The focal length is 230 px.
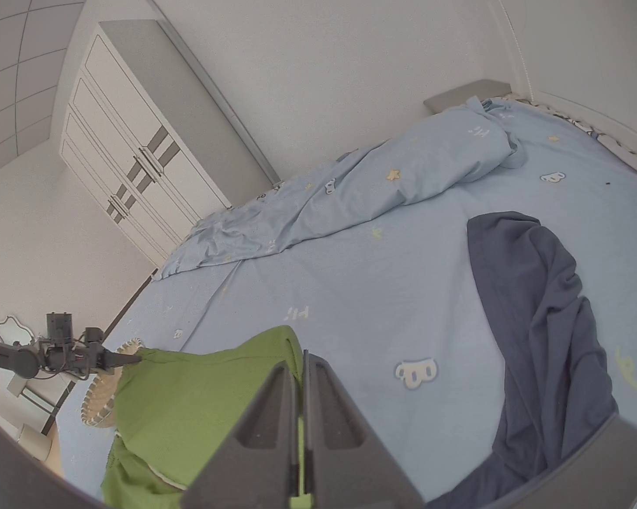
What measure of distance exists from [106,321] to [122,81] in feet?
10.27

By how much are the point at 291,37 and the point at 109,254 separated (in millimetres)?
3398

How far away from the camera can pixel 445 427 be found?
0.576ft

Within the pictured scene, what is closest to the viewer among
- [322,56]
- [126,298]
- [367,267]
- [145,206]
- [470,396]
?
[470,396]

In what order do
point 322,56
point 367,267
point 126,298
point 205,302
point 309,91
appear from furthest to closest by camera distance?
point 126,298 > point 309,91 > point 322,56 > point 205,302 > point 367,267

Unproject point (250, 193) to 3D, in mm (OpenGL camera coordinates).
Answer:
(-460, 418, -1464)

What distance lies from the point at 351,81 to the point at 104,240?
3.45m

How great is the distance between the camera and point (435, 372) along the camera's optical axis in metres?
0.22

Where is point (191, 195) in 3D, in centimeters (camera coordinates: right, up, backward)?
(-82.9, 38.4, -131.6)

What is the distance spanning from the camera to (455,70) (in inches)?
36.76

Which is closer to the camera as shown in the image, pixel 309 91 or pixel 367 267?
pixel 367 267

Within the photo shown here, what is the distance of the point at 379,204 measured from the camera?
1.609 feet

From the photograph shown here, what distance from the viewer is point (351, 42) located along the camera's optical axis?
3.171 feet

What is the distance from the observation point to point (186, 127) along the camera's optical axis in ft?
3.55

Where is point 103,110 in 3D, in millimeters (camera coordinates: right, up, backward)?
(-1420, 965, -933)

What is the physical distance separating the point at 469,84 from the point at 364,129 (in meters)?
0.68

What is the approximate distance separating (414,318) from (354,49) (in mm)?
1417

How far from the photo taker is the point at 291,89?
1219 millimetres

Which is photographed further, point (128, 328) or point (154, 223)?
point (154, 223)

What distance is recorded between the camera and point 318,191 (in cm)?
62.0

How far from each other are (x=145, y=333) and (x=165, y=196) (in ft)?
3.60

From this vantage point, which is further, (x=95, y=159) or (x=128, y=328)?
(x=95, y=159)

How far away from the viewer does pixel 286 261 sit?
1.810ft
